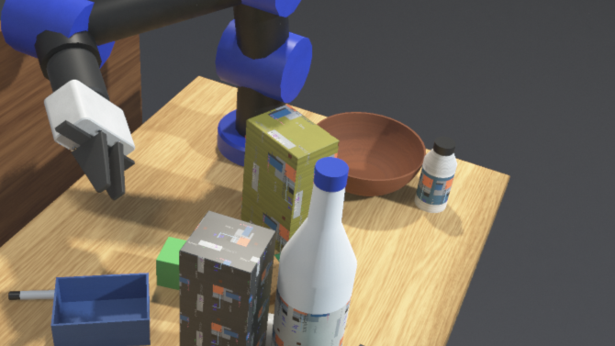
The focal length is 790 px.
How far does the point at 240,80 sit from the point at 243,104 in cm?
4.6

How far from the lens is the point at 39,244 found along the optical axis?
1021 millimetres

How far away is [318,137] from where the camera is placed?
982 mm

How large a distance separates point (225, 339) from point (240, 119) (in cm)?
46.3

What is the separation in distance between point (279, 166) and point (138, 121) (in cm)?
60.4

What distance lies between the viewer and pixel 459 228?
112.7cm

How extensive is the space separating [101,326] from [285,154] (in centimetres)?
29.0

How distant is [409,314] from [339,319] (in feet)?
0.726

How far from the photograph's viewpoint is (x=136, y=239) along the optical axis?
1.045 metres

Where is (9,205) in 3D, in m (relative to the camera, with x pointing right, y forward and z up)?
(-0.452, 1.214, -0.049)

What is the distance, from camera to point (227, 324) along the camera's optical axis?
776mm

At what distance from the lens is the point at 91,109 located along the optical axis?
2.994 feet

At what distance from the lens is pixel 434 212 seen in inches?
45.25

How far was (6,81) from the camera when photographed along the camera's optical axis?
111.9 centimetres

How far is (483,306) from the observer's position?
6.915ft

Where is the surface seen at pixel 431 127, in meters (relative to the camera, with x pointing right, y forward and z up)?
(0.438, 2.786, 0.162)

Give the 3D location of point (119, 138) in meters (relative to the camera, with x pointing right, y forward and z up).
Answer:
(-0.221, 0.940, 0.041)
